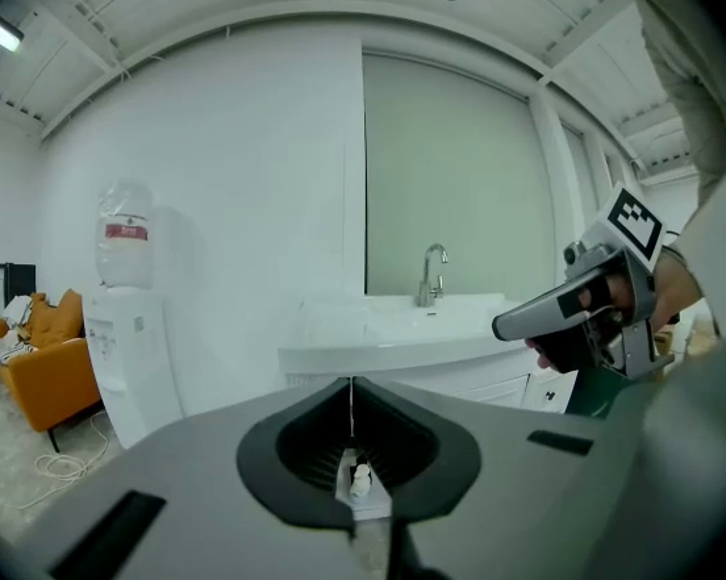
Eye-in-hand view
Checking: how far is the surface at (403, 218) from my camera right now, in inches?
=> About 40.2 inches from the camera.
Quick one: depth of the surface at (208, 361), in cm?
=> About 79.5 centimetres from the camera.
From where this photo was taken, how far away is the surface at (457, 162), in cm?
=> Its depth is about 104.8 centimetres.
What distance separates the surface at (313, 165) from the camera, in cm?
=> It's about 79.4 centimetres away.
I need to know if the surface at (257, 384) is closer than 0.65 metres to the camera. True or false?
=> False
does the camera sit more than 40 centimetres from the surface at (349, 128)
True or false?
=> True
